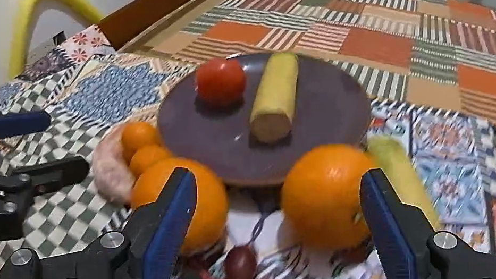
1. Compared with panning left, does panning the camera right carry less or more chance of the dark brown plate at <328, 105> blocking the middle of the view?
more
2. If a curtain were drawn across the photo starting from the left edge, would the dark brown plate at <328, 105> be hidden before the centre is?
no
